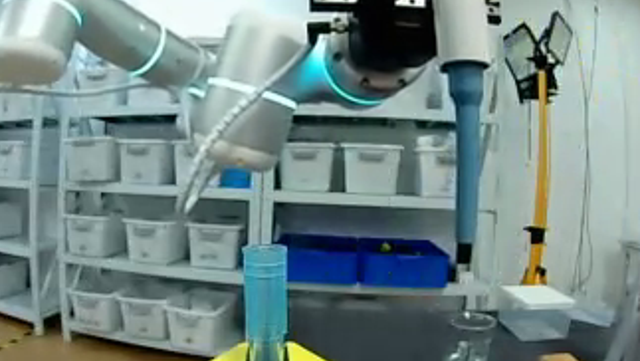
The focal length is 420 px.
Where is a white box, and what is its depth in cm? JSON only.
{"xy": [369, 163], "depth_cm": 192.1}
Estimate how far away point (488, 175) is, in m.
2.149
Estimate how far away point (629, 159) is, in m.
2.064
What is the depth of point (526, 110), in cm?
220.4
